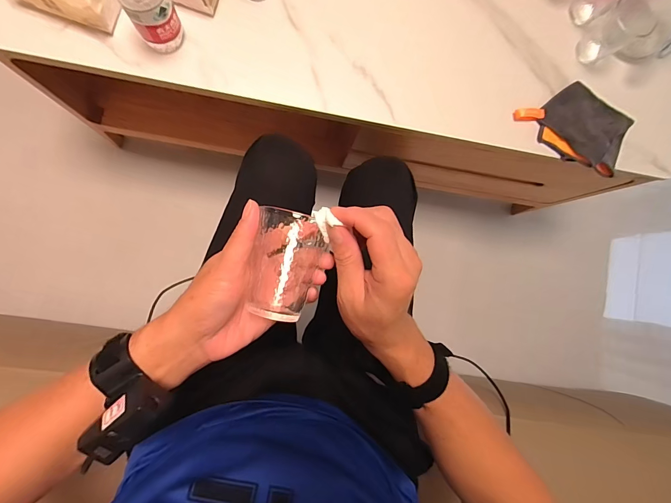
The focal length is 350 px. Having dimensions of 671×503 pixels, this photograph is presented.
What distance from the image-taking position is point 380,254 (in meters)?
0.272

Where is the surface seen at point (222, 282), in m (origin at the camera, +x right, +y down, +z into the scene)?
(-0.093, 0.026, 0.287)

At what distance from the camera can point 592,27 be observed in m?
0.621

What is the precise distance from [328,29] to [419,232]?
1702 mm

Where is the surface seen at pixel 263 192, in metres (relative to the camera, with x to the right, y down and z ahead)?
(-0.095, -0.078, 0.460)

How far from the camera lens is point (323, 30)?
57.7 centimetres

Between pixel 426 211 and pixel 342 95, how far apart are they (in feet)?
5.285

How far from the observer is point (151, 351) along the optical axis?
0.955ft

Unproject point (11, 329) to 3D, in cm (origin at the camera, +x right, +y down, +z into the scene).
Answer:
(-73.3, 17.7, 78.7)

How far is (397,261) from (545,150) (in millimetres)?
498

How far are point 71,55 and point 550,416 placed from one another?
1377 millimetres

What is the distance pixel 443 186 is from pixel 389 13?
467 mm

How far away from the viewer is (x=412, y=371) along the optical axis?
0.333 metres

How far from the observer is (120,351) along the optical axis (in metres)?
0.286

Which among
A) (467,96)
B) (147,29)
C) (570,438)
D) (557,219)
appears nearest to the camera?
(147,29)

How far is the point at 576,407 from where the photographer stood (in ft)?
3.121

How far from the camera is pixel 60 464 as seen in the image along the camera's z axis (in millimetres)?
295

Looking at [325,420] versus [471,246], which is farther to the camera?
[471,246]

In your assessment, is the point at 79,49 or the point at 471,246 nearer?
the point at 79,49

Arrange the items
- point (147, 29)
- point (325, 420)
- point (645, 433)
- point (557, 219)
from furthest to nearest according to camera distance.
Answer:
point (557, 219) → point (645, 433) → point (147, 29) → point (325, 420)

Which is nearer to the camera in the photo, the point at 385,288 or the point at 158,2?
the point at 385,288

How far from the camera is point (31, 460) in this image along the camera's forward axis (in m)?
0.279

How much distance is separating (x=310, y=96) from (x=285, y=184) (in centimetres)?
18.5
